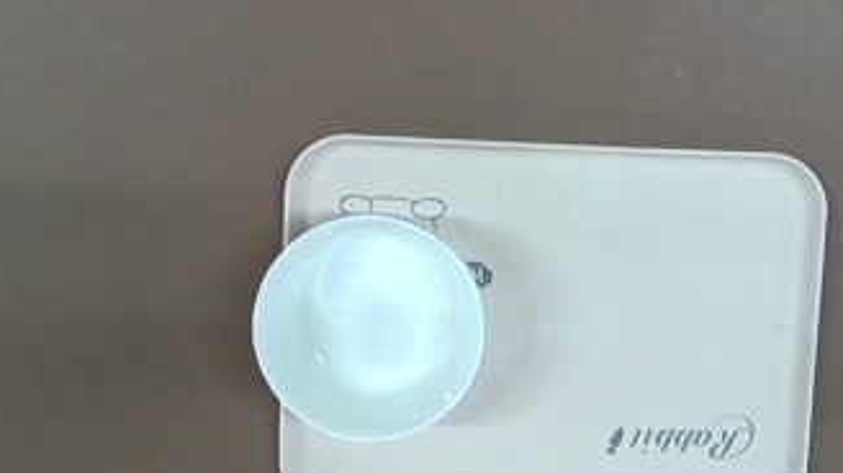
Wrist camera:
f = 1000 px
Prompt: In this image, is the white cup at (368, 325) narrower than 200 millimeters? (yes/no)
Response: Yes

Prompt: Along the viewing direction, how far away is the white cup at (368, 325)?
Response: 55.3 centimeters

